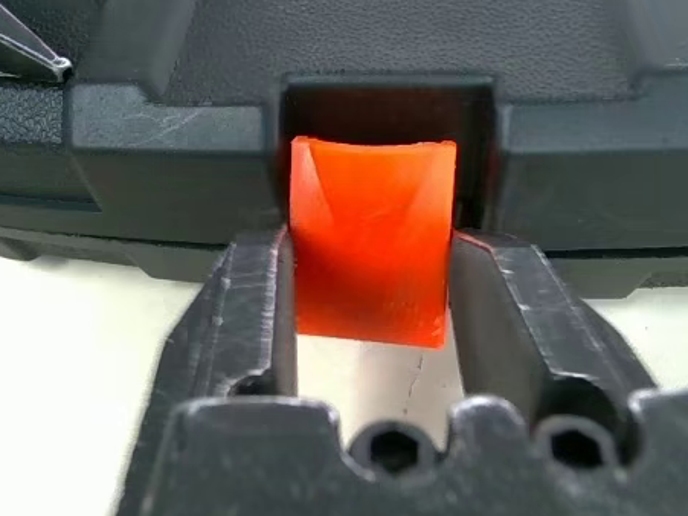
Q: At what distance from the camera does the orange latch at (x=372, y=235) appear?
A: ~0.103 meters
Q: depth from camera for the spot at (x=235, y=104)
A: ~0.101 meters
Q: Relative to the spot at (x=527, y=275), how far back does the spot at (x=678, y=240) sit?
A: ~0.028 meters
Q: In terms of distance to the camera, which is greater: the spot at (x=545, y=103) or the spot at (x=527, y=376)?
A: The spot at (x=545, y=103)
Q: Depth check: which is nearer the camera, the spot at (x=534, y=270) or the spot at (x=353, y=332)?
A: The spot at (x=534, y=270)
